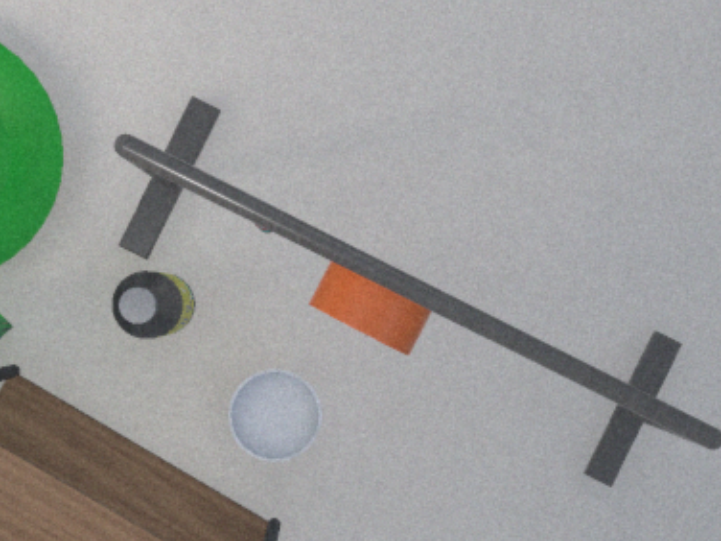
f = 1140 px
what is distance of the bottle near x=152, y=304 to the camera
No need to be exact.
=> 957 millimetres
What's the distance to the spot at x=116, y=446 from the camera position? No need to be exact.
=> 1098 millimetres
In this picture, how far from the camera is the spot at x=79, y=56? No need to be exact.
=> 1115 millimetres
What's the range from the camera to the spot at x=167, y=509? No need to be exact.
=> 1098 millimetres
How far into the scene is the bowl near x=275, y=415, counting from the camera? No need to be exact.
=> 1109 millimetres
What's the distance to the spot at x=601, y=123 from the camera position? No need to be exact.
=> 1129 millimetres
